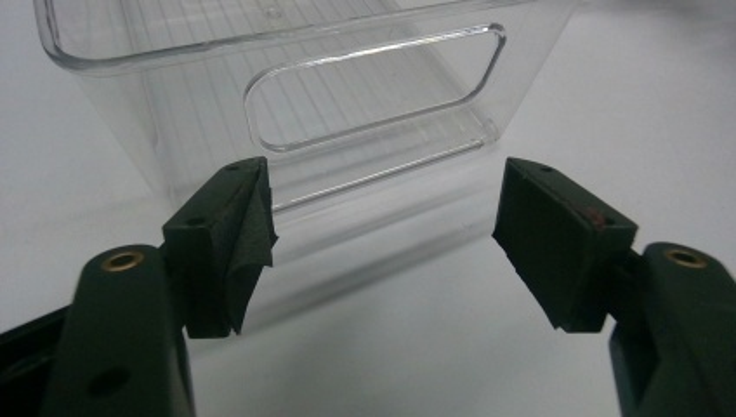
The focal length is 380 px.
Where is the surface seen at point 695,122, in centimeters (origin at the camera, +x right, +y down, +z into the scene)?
(18.9, -5.0, 21.6)

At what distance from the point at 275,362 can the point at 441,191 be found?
0.321 feet

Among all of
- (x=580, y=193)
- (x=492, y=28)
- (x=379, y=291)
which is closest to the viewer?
(x=580, y=193)

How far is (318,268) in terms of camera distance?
14.6 cm

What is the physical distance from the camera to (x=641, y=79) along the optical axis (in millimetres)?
232

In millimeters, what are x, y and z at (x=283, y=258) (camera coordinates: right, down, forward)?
(-33, 19, 146)

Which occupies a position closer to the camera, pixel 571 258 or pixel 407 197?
pixel 571 258

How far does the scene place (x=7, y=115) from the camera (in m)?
0.165

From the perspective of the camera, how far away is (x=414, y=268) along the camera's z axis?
15.0 cm

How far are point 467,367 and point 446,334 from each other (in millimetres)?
13

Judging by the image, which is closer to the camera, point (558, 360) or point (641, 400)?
point (641, 400)

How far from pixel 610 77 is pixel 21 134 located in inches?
12.16

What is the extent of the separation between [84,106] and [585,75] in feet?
0.889

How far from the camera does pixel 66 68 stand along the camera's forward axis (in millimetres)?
78

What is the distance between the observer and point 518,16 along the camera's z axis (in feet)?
0.394

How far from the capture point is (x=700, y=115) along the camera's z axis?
22.0cm

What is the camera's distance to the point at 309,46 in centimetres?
9.7

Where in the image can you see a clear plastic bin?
[287, 96]
